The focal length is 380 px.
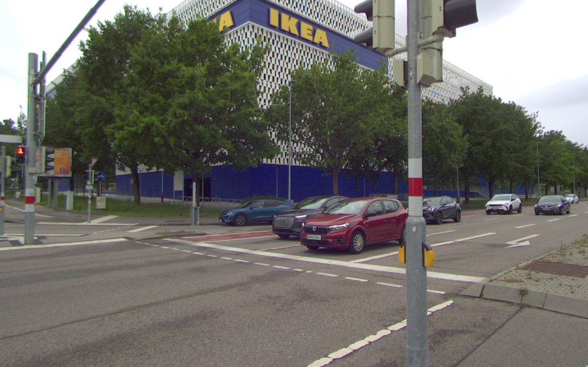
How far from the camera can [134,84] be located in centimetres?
2777

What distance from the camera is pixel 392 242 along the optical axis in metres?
12.1

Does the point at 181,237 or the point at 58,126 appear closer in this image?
the point at 181,237

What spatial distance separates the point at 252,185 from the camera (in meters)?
45.4

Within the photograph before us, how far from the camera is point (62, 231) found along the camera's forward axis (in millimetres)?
15544

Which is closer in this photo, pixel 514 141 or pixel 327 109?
pixel 327 109

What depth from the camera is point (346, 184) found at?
2308 inches

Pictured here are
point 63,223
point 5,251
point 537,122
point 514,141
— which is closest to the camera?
point 5,251

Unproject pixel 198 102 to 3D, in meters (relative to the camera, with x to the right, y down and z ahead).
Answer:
(-6.42, -5.22, 25.46)

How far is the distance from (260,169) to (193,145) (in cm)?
1948

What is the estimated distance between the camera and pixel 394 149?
37017 millimetres

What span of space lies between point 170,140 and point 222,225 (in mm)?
8825

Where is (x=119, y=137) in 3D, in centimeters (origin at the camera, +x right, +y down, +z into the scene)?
(-1233, -312, 2666)

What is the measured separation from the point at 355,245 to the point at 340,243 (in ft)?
1.63

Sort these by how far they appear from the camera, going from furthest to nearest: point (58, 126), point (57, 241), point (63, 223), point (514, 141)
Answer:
point (514, 141)
point (58, 126)
point (63, 223)
point (57, 241)

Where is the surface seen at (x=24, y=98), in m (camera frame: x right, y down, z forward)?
(-9.04, -2.73, 12.52)

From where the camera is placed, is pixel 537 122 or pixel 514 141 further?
pixel 537 122

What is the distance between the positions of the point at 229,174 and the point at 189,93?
23719 mm

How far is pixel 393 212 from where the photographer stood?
1184 centimetres

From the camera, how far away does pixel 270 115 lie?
29.5m

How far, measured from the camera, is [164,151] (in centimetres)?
2834

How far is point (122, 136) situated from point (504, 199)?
2997cm

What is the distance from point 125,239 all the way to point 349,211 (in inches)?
315
